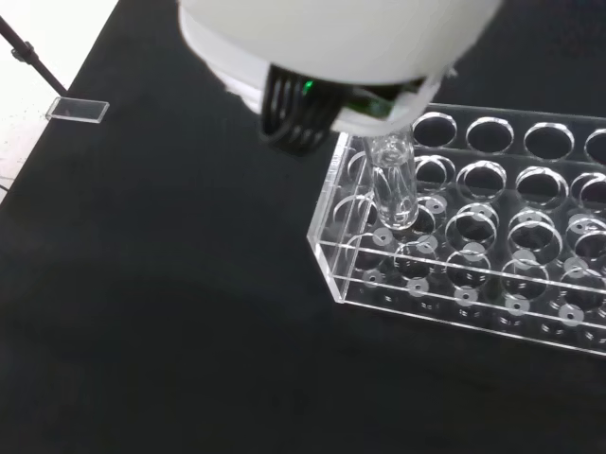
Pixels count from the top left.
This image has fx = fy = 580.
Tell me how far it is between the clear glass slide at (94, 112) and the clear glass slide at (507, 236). 294 mm
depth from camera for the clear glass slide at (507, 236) 291 mm
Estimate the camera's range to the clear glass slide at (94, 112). 416 mm
